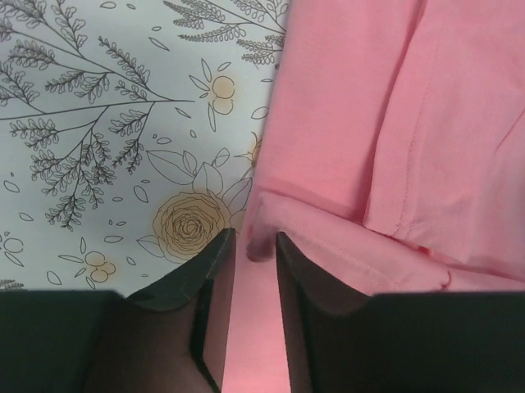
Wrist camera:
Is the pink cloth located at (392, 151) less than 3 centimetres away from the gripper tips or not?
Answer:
Nope
